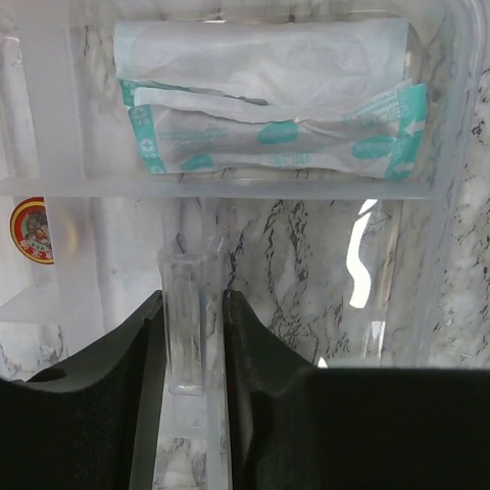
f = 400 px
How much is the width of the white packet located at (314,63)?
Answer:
2.2 centimeters.
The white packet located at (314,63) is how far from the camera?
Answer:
12.0 centimeters.
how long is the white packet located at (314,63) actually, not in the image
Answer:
8.6 centimeters.
